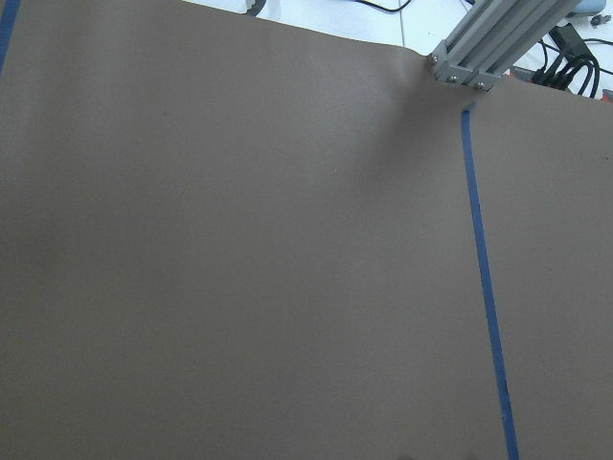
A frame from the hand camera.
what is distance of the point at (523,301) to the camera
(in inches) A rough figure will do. Around 15in.
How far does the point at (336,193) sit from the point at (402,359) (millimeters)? Around 142mm.
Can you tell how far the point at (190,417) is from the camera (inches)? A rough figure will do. Around 11in.
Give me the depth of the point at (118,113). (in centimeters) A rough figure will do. Around 34cm.
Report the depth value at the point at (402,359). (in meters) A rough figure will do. Around 0.34m.
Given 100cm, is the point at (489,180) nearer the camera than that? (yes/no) Yes.
